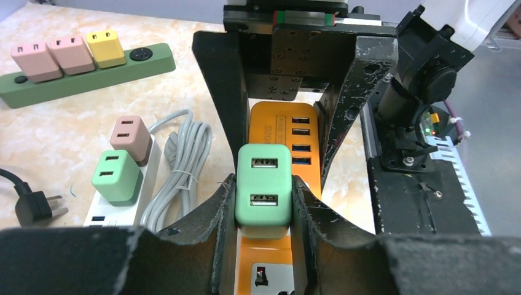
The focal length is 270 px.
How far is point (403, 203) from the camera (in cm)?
32.7
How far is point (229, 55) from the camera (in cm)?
12.8
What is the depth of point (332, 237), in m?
0.068
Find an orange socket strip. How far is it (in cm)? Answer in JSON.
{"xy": [282, 121], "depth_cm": 18.7}
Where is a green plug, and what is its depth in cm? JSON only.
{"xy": [263, 196], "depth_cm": 12.0}
